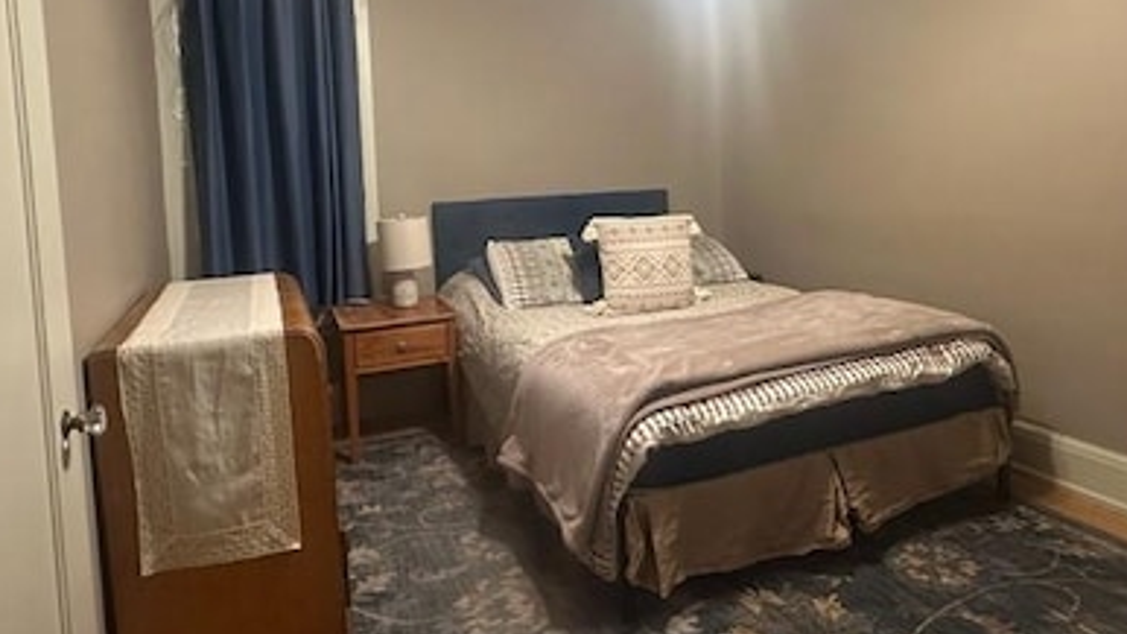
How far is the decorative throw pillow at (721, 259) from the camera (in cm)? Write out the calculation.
Edges: (694, 272), (748, 272)
Physical size ≈ 26.5 cm
Size in pixels = 748 - 694 = 54 px
Focal length ≈ 750 px
Depth = focal length × physical size / size in pixels = 750 × 26.5 / 54 = 368.1 cm
